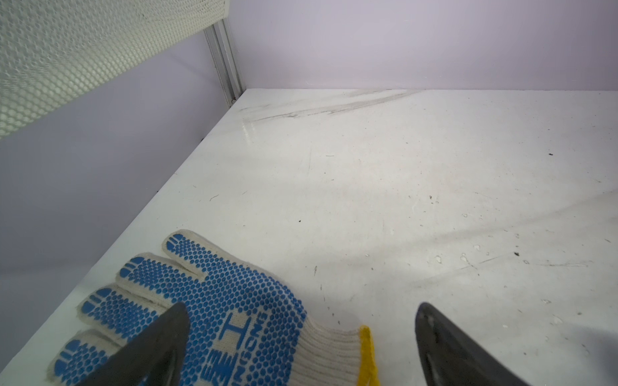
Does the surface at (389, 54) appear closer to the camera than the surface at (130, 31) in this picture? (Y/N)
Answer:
N.
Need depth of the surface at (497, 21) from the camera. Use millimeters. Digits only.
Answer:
310
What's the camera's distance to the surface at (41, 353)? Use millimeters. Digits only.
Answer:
160
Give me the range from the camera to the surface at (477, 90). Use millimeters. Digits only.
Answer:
342
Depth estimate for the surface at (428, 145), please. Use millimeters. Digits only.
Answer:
268
